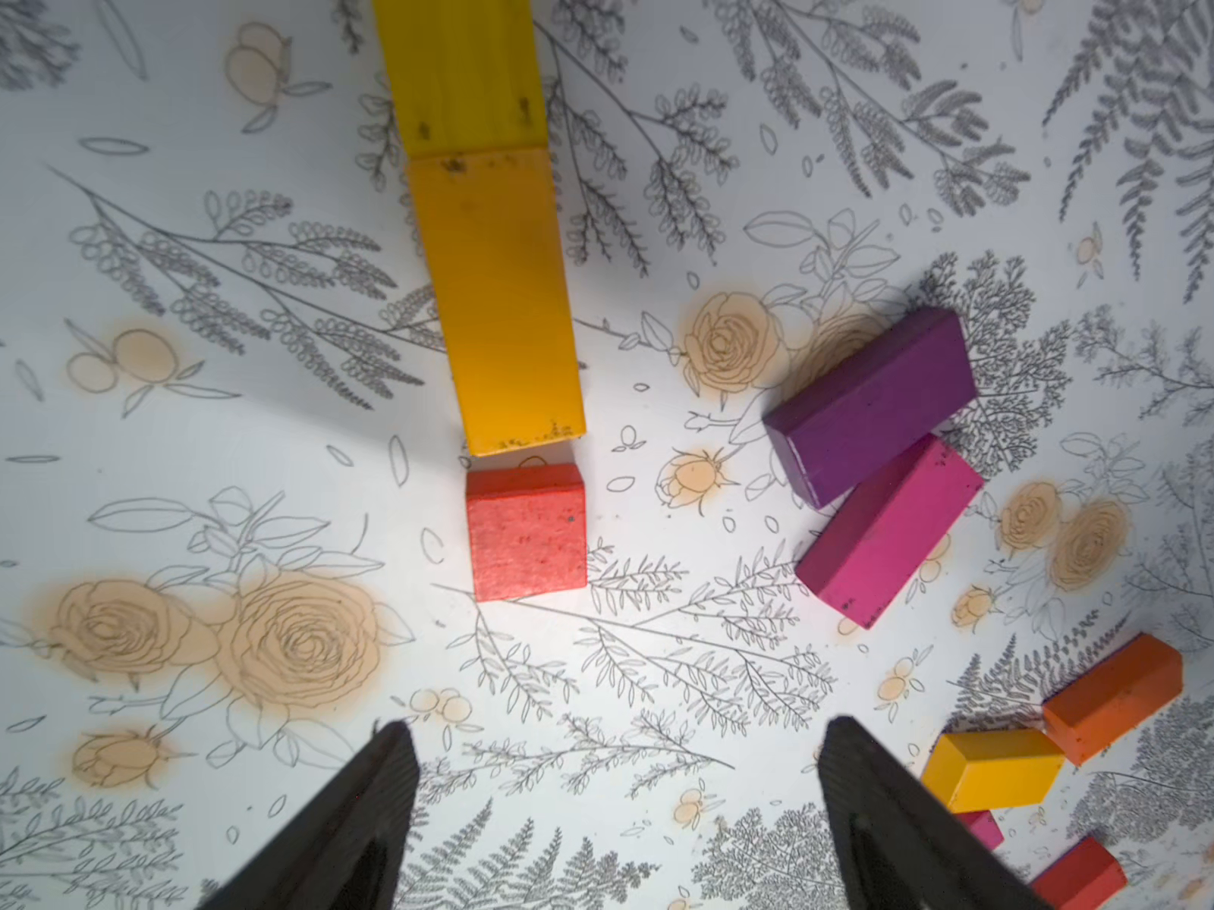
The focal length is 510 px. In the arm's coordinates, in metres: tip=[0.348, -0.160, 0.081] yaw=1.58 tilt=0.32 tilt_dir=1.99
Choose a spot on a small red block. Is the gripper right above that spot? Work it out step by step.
Small red block: at (526, 529)
Going straight down, the gripper lands at: (561, 590)
Error right in the image ~ -0.009 m
Error up in the image ~ 0.018 m
Image right, in the arm's axes = (cos(yaw), sin(yaw)) = (cos(1.58), sin(1.58)) = (-0.009, 1.000)
Image up, in the arm's axes = (-sin(yaw), cos(yaw)) = (-1.000, -0.009)
Move = error right * image right + error up * image up = -0.009 * (-0.009, 1.000) + 0.018 * (-1.000, -0.009) = (-0.018, -0.009) m
New position = tip + move = (0.348, -0.160) + (-0.018, -0.009) = (0.330, -0.169) m
Length of the move = sqrt((-0.018)**2 + (-0.009)**2) = 0.02012 m
Lined up (within 0.02 m)? 0.02012 >= 0.02, so no
